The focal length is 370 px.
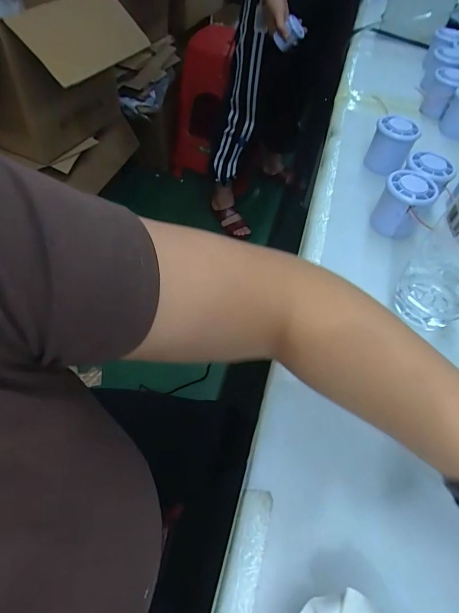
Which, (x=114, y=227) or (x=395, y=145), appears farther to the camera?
(x=395, y=145)

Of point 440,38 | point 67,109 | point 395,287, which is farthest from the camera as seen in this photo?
point 67,109

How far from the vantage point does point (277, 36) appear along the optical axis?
906 mm

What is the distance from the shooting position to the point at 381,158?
505 millimetres

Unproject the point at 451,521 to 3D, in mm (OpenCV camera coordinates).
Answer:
(157, 151, 264)

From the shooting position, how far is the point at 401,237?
435mm

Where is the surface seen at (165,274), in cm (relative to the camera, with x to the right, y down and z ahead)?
(-2.7, -1.3, 15.6)

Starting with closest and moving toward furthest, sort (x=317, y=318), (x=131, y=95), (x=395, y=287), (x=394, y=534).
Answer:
(x=317, y=318) < (x=394, y=534) < (x=395, y=287) < (x=131, y=95)

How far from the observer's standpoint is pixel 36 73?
87.6cm

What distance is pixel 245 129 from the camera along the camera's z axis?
131.8 cm

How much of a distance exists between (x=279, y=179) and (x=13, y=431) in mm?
1726

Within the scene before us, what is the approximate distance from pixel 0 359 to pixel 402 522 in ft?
0.916

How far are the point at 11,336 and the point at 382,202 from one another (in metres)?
0.418

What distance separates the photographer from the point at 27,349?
0.131m

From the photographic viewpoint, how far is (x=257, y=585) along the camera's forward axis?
0.783 ft

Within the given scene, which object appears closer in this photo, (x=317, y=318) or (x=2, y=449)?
(x=2, y=449)

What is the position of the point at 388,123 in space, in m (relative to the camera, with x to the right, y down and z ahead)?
(0.208, -0.238, 0.488)

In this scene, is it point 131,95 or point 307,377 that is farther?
point 131,95

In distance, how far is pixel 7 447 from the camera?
0.130 m

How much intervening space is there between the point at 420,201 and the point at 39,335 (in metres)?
0.401

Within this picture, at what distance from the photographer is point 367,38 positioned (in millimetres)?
800

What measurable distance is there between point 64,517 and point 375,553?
21.2 cm

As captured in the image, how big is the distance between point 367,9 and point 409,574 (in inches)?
44.38
